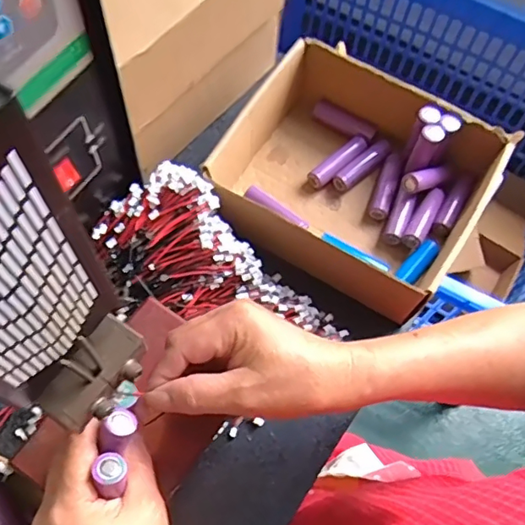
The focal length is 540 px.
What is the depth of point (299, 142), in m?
0.443
